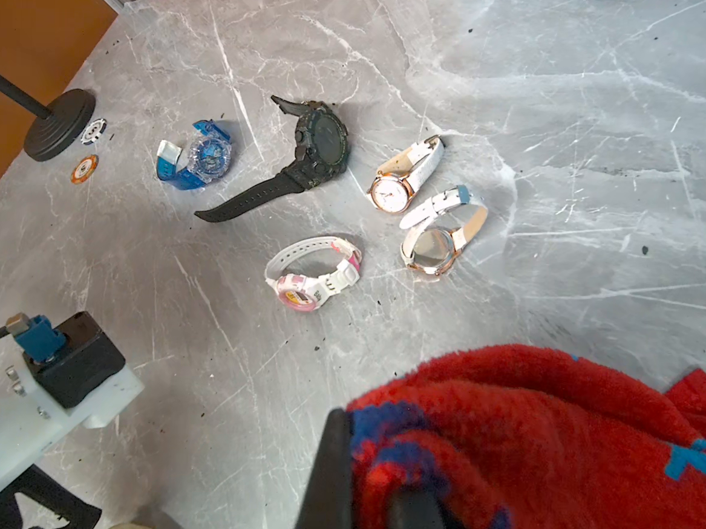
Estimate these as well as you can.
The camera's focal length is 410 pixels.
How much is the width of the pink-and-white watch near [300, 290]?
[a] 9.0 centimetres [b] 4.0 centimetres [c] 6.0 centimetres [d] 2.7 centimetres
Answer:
c
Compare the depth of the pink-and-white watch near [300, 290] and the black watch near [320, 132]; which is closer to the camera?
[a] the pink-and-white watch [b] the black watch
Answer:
a
